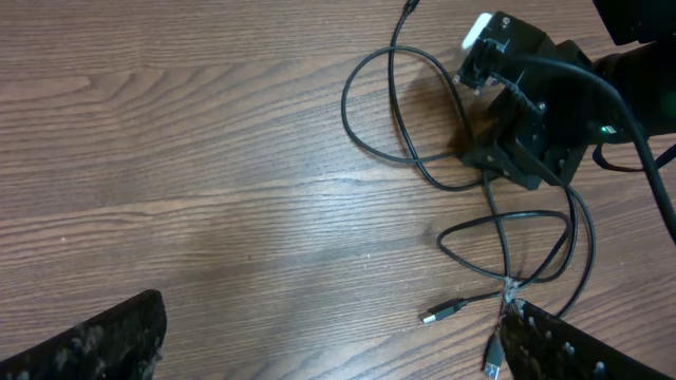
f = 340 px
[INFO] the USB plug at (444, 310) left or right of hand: Right
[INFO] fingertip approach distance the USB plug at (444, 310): 181 millimeters
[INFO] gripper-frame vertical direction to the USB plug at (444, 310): Down
